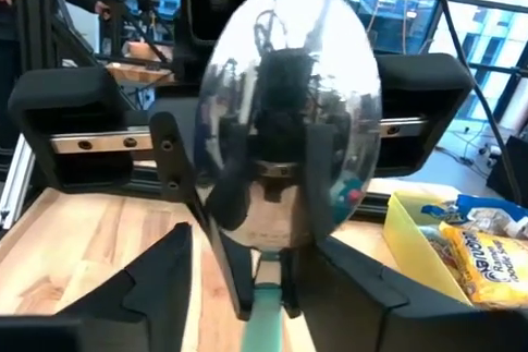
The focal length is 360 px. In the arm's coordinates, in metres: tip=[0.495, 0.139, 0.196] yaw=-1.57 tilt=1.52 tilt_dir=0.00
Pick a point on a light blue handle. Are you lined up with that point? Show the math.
Light blue handle: at (261, 343)
Where the gripper would land if lowered straight down: (244, 274)
Error right in the image ≈ 0.006 m
Error up in the image ≈ -0.014 m
Image right, in the arm's axes = (cos(yaw), sin(yaw)) = (cos(-1.57), sin(-1.57)) = (0.001, -1.000)
Image up, in the arm's axes = (-sin(yaw), cos(yaw)) = (1.000, 0.001)
Move = error right × image right + error up × image up = 0.006 × (0.001, -1.000) + (-0.014) × (1.000, 0.001) = (-0.014, -0.006) m
Target = tip + move = (0.495, 0.139) + (-0.014, -0.006) = (0.481, 0.133) m
Length of the move = √((-0.014)² + (-0.006)²) = 0.015 m
Lined up (within 0.02 m)? 0.015 < 0.02, so yes
